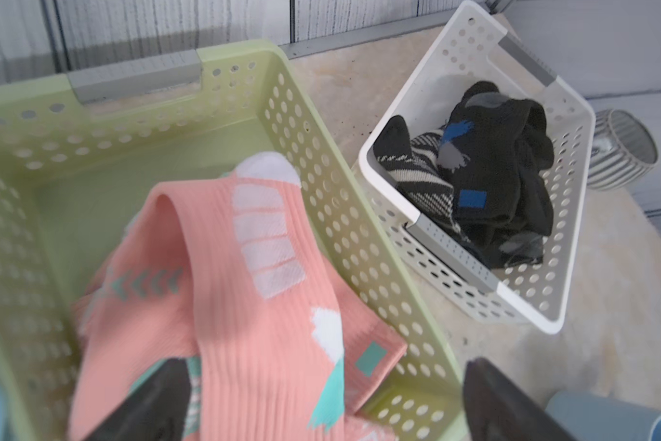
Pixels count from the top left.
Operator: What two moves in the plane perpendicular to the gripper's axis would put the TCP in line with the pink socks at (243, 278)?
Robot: Left 0.039 m; down 0.033 m
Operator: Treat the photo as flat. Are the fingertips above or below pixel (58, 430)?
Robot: Above
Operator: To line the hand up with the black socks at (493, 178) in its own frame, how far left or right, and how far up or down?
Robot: Right 0.156 m; down 0.037 m
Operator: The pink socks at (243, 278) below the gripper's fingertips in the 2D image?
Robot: No
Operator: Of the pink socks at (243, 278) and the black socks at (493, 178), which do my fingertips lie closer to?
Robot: The pink socks
